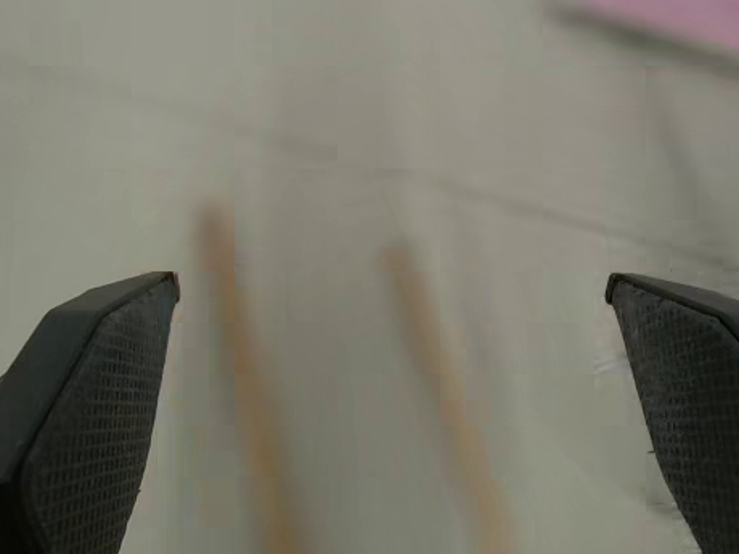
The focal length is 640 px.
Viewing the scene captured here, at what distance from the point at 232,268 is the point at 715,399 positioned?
162 mm

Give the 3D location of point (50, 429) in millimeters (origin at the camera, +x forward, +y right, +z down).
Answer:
(60, -31, 15)

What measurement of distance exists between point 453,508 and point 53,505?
0.156 meters

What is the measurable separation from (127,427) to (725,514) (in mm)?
71

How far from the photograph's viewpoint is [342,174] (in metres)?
0.248

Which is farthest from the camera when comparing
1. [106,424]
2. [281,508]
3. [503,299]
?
[503,299]

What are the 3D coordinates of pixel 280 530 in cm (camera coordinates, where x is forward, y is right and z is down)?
(17.6, -2.5, 7.0)

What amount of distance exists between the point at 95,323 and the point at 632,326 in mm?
76

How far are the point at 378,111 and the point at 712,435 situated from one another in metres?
0.217

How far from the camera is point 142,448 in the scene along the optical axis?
84 mm

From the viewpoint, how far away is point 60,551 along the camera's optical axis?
2.42 inches

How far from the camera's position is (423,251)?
0.242 m

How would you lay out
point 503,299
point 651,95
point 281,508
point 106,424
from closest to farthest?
point 106,424 < point 281,508 < point 503,299 < point 651,95

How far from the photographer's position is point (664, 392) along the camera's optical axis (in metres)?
0.089

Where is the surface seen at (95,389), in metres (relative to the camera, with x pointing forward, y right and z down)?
(0.069, -0.030, 0.012)

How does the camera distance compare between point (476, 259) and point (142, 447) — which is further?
point (476, 259)

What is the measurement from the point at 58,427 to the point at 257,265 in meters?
0.156

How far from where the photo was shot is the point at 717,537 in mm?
76

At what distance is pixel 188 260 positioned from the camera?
20.9 centimetres

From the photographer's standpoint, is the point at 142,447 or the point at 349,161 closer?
the point at 142,447

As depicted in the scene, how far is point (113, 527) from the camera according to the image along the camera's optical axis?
0.073 meters

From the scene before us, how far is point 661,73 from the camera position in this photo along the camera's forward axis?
34.4 cm

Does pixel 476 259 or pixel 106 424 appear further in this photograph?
pixel 476 259
